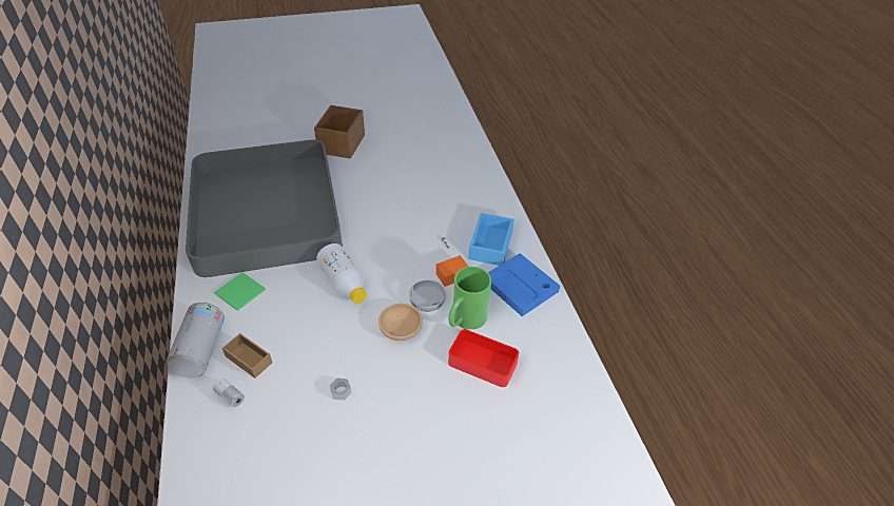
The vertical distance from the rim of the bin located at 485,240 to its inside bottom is 30 mm.
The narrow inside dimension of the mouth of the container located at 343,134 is 78 mm.
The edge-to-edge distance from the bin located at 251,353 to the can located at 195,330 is 14 mm.
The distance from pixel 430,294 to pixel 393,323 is 100 mm.
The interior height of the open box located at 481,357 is 29 mm.
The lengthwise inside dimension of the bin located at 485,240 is 97 mm.
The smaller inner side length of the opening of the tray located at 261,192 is 293 mm.
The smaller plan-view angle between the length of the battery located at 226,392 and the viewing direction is 54°.
